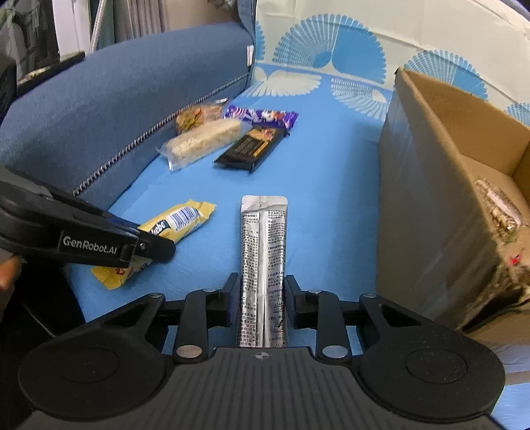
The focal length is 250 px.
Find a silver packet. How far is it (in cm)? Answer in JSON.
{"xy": [262, 327], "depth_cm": 12.7}
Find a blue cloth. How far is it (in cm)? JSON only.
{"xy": [70, 124], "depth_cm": 18.6}
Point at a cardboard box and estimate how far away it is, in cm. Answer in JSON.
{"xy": [442, 256], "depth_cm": 8.9}
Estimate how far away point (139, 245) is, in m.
0.15
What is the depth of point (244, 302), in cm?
13.6
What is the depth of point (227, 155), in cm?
28.9
